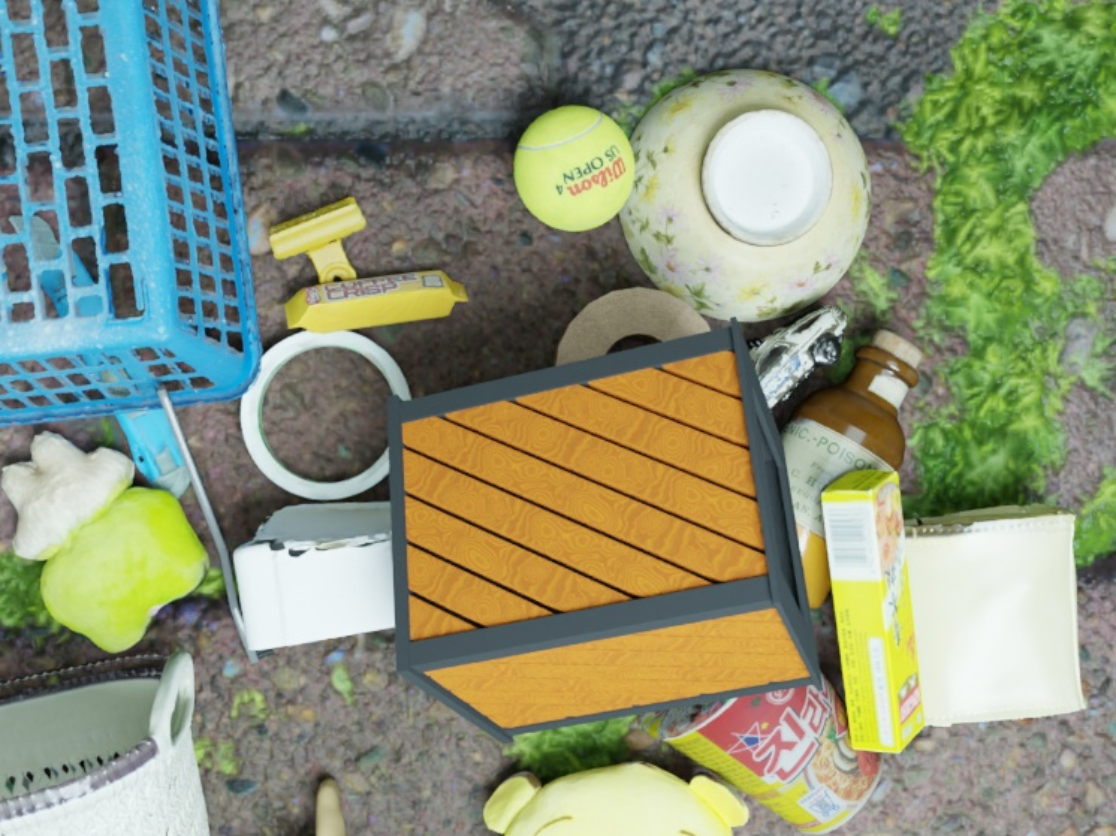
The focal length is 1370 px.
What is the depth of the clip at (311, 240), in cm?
75.1
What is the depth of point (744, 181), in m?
0.72
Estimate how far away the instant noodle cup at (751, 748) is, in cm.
77.0
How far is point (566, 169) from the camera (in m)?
0.71
